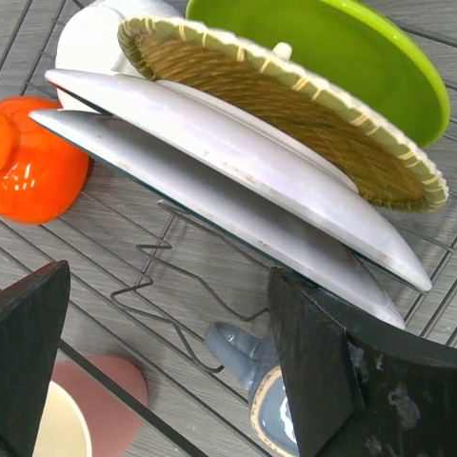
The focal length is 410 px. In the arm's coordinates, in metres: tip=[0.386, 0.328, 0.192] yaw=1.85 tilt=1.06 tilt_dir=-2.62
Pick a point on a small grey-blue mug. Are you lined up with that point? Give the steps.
Small grey-blue mug: at (256, 378)
Where the gripper would land, going straight down: (261, 279)
Offset right in the picture ~ 0.015 m
Offset up in the picture ~ -0.051 m
Picture right, in the arm's axes = (cos(yaw), sin(yaw)) = (cos(1.85), sin(1.85)) = (-0.276, 0.961)
Picture up, in the arm's axes = (-sin(yaw), cos(yaw)) = (-0.961, -0.276)
Move = offset right * picture right + offset up * picture up = 0.015 * (-0.276, 0.961) + (-0.051) * (-0.961, -0.276) = (0.045, 0.028) m
Goal = tip + move = (0.386, 0.328) + (0.045, 0.028) = (0.431, 0.356) m
Distance to move = sqrt(0.045**2 + 0.028**2) = 0.053 m
Lined up (within 0.02 m)? 0.053 >= 0.02, so no
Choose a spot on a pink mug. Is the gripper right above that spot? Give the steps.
Pink mug: at (89, 424)
Where the gripper would land, going straight down: (261, 279)
Offset right in the picture ~ -0.083 m
Offset up in the picture ~ -0.086 m
Picture right, in the arm's axes = (cos(yaw), sin(yaw)) = (cos(1.85), sin(1.85)) = (-0.276, 0.961)
Picture up, in the arm's axes = (-sin(yaw), cos(yaw)) = (-0.961, -0.276)
Move = offset right * picture right + offset up * picture up = -0.083 * (-0.276, 0.961) + (-0.086) * (-0.961, -0.276) = (0.106, -0.056) m
Goal = tip + move = (0.386, 0.328) + (0.106, -0.056) = (0.492, 0.272) m
Distance to move = sqrt(0.106**2 + (-0.056)**2) = 0.120 m
Lined up (within 0.02 m)? 0.120 >= 0.02, so no
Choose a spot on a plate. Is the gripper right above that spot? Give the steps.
Plate: at (169, 114)
Where the gripper would land, going straight down: (261, 279)
Offset right in the picture ~ 0.015 m (measured in the arm's xy plane; from this camera angle, the point appears left of the landing spot)
Offset up in the picture ~ 0.047 m
Picture right, in the arm's axes = (cos(yaw), sin(yaw)) = (cos(1.85), sin(1.85)) = (-0.276, 0.961)
Picture up, in the arm's axes = (-sin(yaw), cos(yaw)) = (-0.961, -0.276)
Move = offset right * picture right + offset up * picture up = 0.015 * (-0.276, 0.961) + 0.047 * (-0.961, -0.276) = (-0.049, 0.001) m
Goal = tip + move = (0.386, 0.328) + (-0.049, 0.001) = (0.337, 0.329) m
Distance to move = sqrt((-0.049)**2 + 0.001**2) = 0.049 m
Lined up (within 0.02 m)? 0.049 >= 0.02, so no
